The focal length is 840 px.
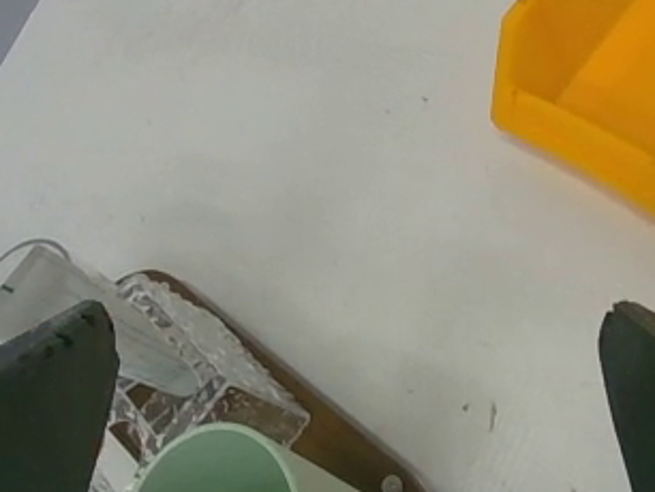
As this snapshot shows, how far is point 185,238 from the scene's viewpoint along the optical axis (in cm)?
60.9

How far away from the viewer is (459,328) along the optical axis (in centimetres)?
47.3

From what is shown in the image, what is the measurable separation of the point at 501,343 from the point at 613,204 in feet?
0.324

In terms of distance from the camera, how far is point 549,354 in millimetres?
440

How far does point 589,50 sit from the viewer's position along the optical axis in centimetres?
48.8

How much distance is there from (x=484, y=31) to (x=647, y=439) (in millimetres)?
456

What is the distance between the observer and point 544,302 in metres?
0.453

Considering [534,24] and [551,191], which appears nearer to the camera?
[534,24]

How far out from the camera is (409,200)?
1.715 feet

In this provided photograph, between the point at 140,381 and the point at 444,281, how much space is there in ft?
0.599

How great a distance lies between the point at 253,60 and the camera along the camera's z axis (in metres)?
0.646

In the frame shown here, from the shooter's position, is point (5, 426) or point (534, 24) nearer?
point (5, 426)

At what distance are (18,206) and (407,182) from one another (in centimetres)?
37.2

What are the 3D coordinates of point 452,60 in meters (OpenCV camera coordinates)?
(0.084, -0.123, 0.548)

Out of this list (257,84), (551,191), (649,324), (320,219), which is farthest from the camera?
(257,84)

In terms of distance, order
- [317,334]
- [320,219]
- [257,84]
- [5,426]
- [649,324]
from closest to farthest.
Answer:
1. [5,426]
2. [649,324]
3. [317,334]
4. [320,219]
5. [257,84]

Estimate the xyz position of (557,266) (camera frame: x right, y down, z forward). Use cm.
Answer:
(12.8, 1.1, 45.7)

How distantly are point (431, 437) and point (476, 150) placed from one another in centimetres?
17.7

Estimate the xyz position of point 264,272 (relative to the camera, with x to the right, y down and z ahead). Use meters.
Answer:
(-0.041, 0.017, 0.560)

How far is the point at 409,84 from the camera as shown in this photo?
0.559m

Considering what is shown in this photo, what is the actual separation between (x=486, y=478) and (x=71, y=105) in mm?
501

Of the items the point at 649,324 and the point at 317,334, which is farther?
the point at 317,334

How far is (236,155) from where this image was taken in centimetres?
61.5
